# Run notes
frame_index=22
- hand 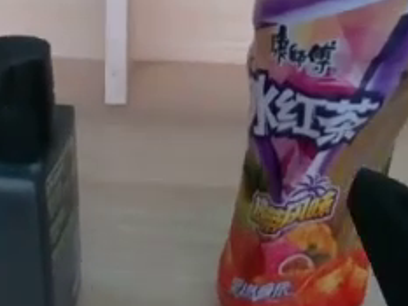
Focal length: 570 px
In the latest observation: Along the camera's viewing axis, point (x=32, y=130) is 205 mm out.
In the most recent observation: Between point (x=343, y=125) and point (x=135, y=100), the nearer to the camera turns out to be point (x=343, y=125).
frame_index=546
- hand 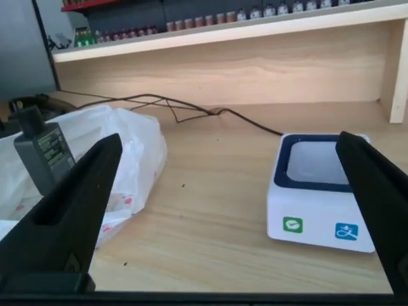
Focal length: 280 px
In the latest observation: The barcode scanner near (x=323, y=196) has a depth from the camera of 243 mm.
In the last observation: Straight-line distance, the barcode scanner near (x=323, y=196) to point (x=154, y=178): 221 mm.
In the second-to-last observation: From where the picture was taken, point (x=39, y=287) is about 230 mm away.
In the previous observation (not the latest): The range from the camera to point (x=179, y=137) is 449 mm.
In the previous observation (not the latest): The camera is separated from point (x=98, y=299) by 295 mm.
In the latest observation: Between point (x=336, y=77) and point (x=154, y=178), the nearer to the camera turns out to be point (x=154, y=178).
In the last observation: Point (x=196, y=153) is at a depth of 486 mm.
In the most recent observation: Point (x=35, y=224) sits 76 mm from the camera.
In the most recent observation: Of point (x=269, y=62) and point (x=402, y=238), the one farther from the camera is point (x=269, y=62).
